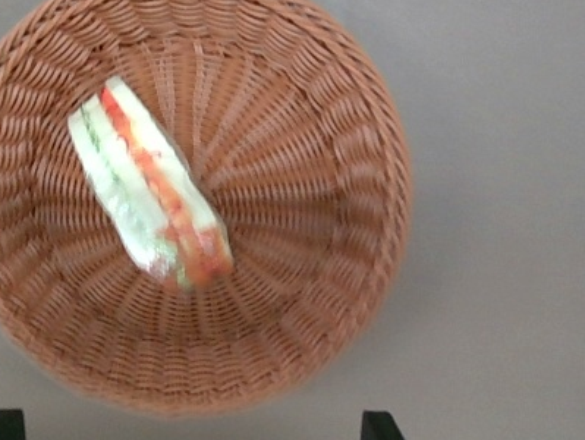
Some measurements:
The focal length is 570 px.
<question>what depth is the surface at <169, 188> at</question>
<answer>30.3cm</answer>
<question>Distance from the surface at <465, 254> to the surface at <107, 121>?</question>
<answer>27.5cm</answer>
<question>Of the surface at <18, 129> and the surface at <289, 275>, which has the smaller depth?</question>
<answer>The surface at <18, 129></answer>
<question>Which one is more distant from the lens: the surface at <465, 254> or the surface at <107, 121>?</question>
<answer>The surface at <465, 254></answer>
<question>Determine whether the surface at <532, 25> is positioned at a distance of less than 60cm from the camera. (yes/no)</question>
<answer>Yes</answer>
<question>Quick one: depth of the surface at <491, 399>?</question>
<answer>46.7cm</answer>
